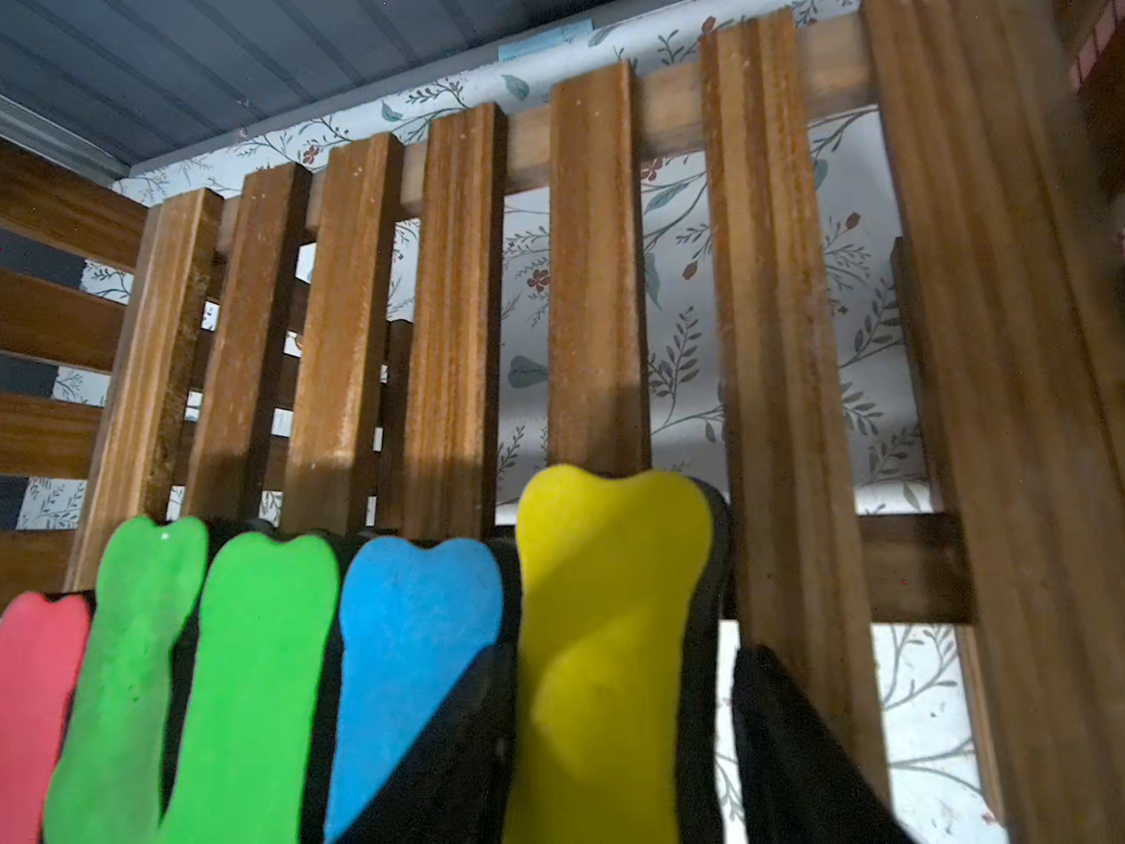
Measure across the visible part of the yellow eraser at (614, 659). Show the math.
Real size ≈ 3.4 cm
Endpoints: (518, 656), (716, 663)
Size in the image = √((716 − 518)² + (663 − 656)²) = 198 px
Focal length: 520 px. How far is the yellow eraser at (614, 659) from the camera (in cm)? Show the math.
Distance = focal length × real size / size in the image = 520 × 3.4 / 198 = 8.9 cm
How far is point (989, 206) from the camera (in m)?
0.103
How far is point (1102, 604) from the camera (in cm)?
8.2
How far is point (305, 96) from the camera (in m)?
0.453
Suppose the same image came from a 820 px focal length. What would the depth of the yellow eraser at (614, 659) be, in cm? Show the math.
Distance = focal length × real size / size in the image = 820 × 3.4 / 198 = 14.1 cm
